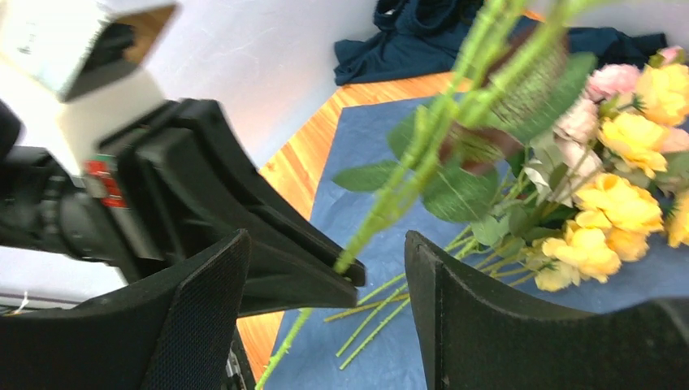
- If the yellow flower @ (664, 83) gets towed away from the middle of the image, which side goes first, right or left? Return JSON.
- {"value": "right"}
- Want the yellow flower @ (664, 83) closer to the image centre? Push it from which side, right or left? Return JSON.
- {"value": "right"}
